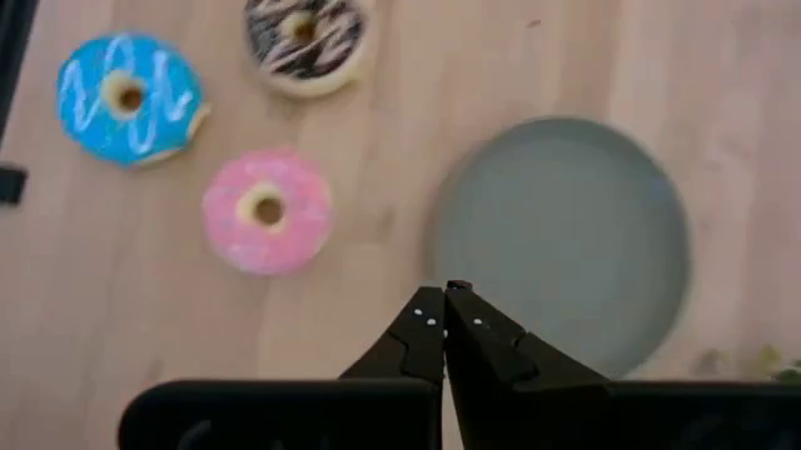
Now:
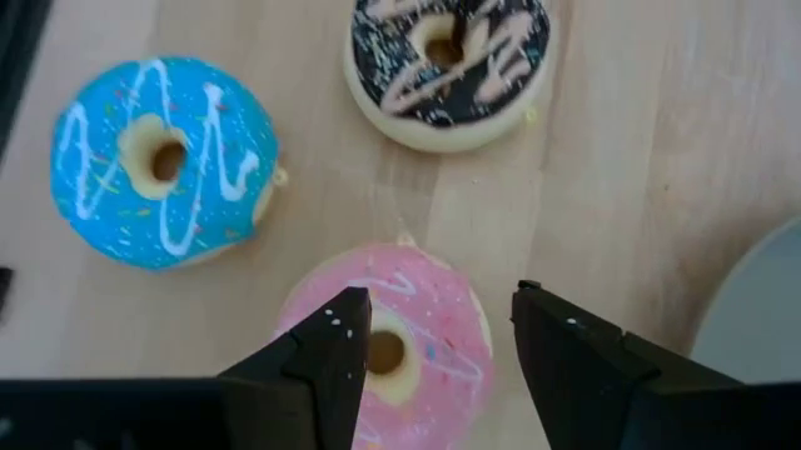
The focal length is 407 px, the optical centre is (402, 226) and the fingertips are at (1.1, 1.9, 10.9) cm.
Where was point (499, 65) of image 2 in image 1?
[334, 41]
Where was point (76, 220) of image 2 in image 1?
[77, 131]
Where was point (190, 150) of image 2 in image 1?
[147, 90]
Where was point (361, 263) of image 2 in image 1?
[253, 157]
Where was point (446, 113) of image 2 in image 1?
[305, 70]
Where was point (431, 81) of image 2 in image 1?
[296, 51]
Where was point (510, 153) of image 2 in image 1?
[348, 100]
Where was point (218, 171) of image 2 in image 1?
[164, 104]
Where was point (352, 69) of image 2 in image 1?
[247, 46]
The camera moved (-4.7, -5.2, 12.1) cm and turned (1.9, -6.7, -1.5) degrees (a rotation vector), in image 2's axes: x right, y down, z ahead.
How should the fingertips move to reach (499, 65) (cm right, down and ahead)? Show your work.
In image 1: (334, 41)
Lens distortion: small
With the camera's turn undone = (334, 41) rotated by (-1.9, 6.7, 1.5) degrees = (387, 58)
Parallax in x = 387 - 499 = -112 px
Pixels from centre = 387 - 402 = -15 px
Depth = (focal length * move right - pixels from centre * move ahead) / parallax = (407 * (-4.7) - (-15) * 12.1) / (-112) = (-1912.9 - (-181.5)) / (-112) = -1731.4 / (-112) = 15.5 cm
Right of the camera = (x - centre x) * depth / focal length = (499 - 402) * 15.5 / 407 = 3.7 cm
Down from the camera = (y - centre y) * depth / focal length = (65 - 226) * 15.5 / 407 = -6.1 cm
From the fingertips = (right, down, depth) - fingertips = (3.7, -6.1, 15.5) - (1.1, 1.9, 10.9) = (2.6, -8.0, 4.6) cm
Would closing now pinch that exact spot? no
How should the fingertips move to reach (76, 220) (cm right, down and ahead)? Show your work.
In image 1: (77, 131)
Lens distortion: small
With the camera's turn undone = (77, 131) rotated by (-1.9, 6.7, 1.5) degrees = (153, 145)
Parallax in x = 153 - 76 = 77 px
Pixels from centre = 153 - 402 = -249 px
Depth = (focal length * move right - pixels from centre * move ahead) / parallax = (407 * (-4.7) - (-249) * 12.1) / 77 = (-1912.9 - (-3012.9)) / 77 = 1100 / 77 = 14.3 cm
Right of the camera = (x - centre x) * depth / focal length = (76 - 402) * 14.3 / 407 = -11.5 cm
Down from the camera = (y - centre y) * depth / focal length = (220 - 226) * 14.3 / 407 = -0.2 cm
From the fingertips = (right, down, depth) - fingertips = (-11.5, -0.2, 14.3) - (1.1, 1.9, 10.9) = (-12.6, -2.1, 3.4) cm
Would closing now pinch that exact spot? no
